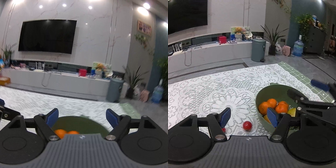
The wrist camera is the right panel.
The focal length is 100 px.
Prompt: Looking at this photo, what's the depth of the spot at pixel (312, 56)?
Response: About 2.503 m.

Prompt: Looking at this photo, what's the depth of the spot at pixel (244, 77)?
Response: About 0.537 m.

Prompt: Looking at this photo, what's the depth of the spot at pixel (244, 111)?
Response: About 0.352 m.

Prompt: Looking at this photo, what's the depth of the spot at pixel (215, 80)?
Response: About 0.500 m.

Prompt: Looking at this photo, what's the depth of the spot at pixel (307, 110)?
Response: About 0.124 m.

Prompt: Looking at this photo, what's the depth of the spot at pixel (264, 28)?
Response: About 1.872 m.

